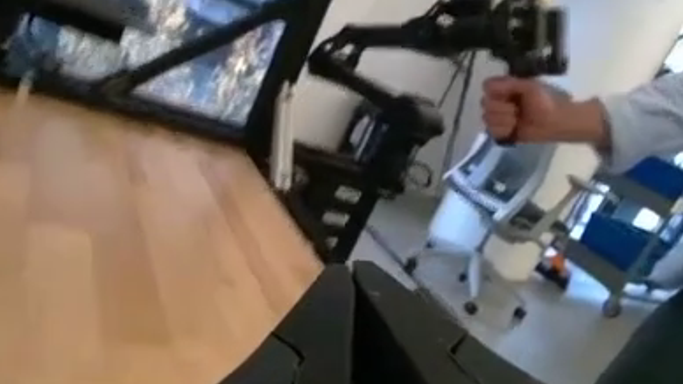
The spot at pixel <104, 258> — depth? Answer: 15.9 inches
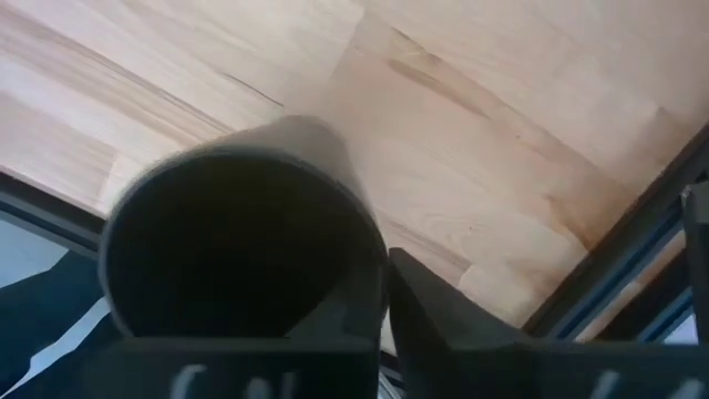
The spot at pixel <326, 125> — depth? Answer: 8.1 inches
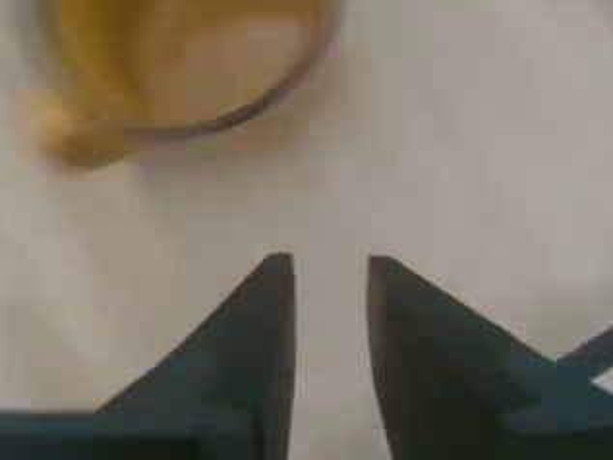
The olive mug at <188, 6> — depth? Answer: 11.4 inches
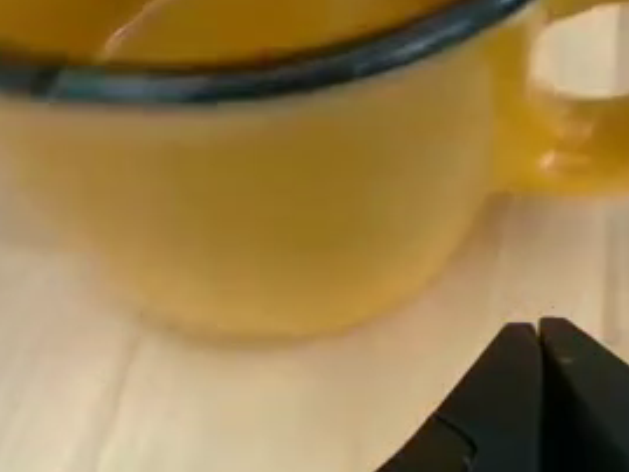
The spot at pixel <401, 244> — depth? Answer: 5.2 inches
